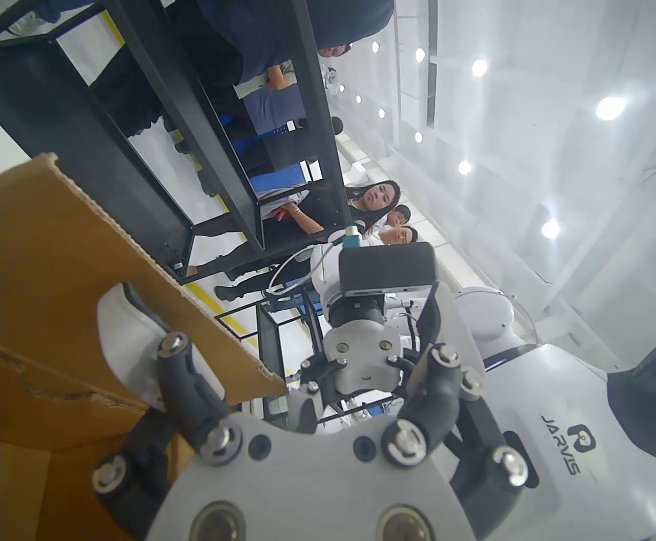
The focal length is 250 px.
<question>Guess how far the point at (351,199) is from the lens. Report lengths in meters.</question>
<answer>roughly 1.523 m</answer>
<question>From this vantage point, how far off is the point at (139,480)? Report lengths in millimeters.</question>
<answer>roughly 64 mm</answer>
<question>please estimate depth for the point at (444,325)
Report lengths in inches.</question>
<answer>roughly 3.9 in</answer>
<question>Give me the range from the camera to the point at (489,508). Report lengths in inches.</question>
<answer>roughly 2.2 in</answer>
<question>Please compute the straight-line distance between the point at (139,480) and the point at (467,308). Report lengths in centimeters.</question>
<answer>roughly 53.2 cm</answer>
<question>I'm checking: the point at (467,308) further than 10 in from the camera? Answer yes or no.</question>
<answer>yes</answer>
